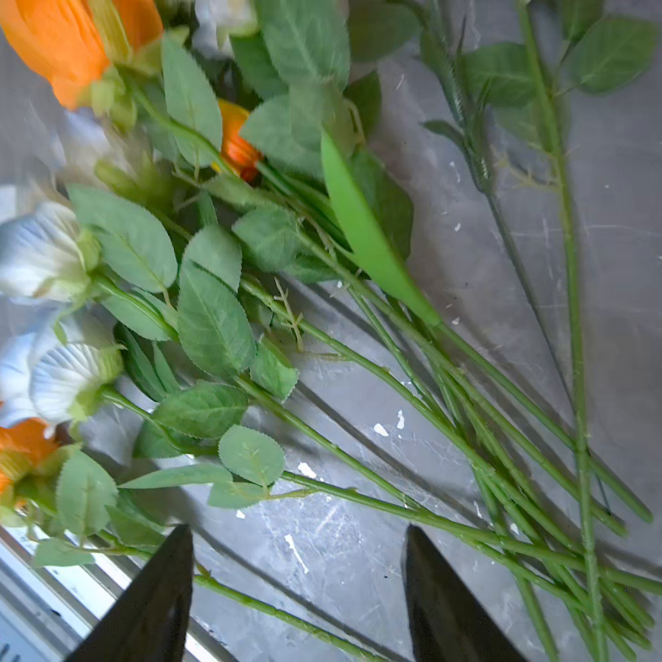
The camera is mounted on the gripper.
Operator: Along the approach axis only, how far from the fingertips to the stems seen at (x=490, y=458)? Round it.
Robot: approximately 11 centimetres
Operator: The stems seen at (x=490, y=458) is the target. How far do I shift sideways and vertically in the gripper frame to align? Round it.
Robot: 12 centimetres right, 8 centimetres down
